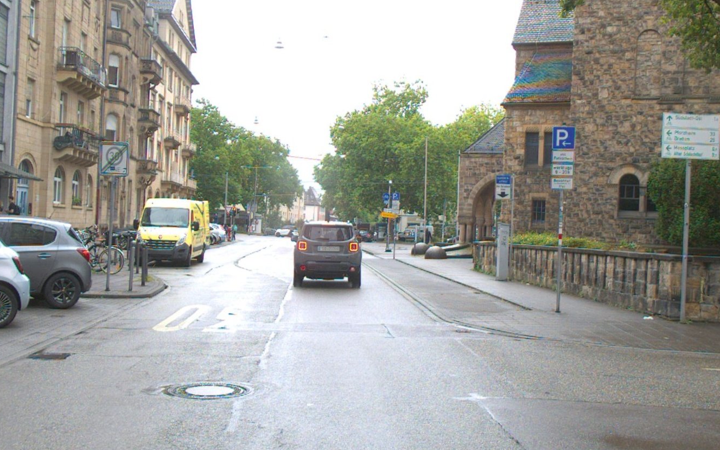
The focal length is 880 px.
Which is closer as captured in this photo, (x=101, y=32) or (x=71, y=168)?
(x=71, y=168)

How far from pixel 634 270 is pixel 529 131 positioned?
69.7 feet

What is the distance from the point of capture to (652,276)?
16816 mm

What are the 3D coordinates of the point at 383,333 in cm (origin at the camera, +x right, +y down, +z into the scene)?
(35, 154, 1307)

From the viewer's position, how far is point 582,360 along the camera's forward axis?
10.8 metres

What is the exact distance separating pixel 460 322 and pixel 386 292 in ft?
22.7

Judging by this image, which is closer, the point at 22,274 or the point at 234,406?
the point at 234,406

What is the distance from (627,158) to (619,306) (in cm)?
1760

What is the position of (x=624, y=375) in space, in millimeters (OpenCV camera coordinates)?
(2899, 1574, 9716)

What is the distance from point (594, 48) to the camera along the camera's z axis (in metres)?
35.0

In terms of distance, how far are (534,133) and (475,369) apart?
30.3m

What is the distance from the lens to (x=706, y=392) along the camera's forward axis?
8923 millimetres

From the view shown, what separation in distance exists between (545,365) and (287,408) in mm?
3910

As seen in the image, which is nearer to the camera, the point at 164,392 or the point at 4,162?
the point at 164,392

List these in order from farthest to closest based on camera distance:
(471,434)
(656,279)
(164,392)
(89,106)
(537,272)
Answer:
(89,106)
(537,272)
(656,279)
(164,392)
(471,434)

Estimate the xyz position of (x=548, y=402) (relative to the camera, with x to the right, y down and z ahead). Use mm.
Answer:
(1688, 1513, 7893)

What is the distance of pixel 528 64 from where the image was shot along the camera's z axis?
141 ft

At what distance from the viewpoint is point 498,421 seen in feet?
22.8

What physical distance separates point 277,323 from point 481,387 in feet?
22.0

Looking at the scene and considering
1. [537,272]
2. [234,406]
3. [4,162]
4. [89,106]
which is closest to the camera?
[234,406]

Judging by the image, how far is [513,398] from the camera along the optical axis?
795cm

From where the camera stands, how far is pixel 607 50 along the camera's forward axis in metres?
34.8

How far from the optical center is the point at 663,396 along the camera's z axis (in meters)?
8.46
